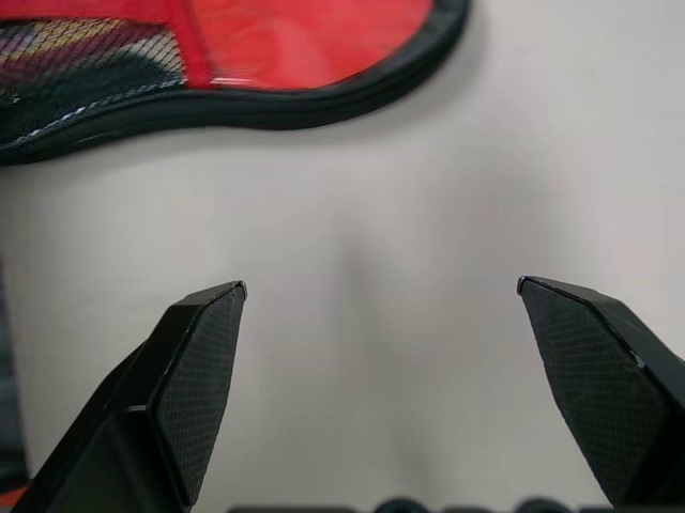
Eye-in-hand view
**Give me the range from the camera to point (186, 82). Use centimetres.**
19.3 cm

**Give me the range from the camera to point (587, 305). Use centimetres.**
7.7 cm

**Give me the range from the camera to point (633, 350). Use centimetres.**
6.5 cm

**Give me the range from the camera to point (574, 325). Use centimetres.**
8.0 cm

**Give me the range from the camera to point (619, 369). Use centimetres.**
6.7 cm

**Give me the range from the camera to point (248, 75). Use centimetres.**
20.1 cm

